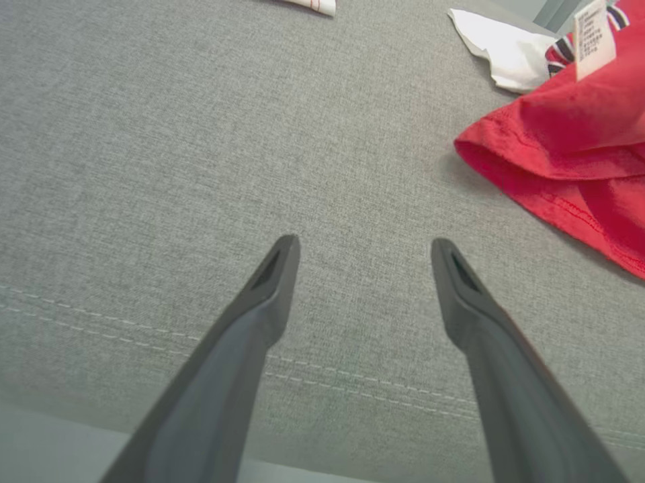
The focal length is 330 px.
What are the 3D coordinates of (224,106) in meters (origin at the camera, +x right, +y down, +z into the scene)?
(-0.049, -0.068, 0.167)

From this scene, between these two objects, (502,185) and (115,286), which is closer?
(115,286)

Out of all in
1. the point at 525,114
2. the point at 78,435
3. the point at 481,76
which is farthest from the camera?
the point at 481,76

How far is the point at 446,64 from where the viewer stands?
8.92 inches

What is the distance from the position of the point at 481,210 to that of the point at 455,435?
0.371ft

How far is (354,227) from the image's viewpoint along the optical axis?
0.514 feet

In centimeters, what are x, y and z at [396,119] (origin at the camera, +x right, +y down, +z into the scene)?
(4.3, -7.2, 18.8)

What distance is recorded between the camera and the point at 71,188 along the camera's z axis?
5.50 inches

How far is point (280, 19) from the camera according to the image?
207mm

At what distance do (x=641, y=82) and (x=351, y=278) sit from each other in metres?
0.164

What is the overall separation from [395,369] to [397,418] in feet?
0.067

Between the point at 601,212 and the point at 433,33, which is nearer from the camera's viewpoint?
the point at 601,212

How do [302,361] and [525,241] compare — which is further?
[525,241]

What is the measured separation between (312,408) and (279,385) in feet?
0.056

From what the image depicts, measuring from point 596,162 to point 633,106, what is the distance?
3.8cm

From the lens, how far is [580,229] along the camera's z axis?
0.585 feet

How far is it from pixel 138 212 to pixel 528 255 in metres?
0.192

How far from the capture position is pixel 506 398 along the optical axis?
5.9 centimetres

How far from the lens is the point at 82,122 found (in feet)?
0.491

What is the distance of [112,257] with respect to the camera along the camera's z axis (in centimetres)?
13.6

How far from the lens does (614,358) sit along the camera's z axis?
0.161 meters

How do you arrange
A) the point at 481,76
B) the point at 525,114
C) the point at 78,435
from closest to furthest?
the point at 78,435 → the point at 525,114 → the point at 481,76

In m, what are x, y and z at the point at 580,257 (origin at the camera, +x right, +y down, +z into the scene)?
(0.149, 0.009, 0.175)
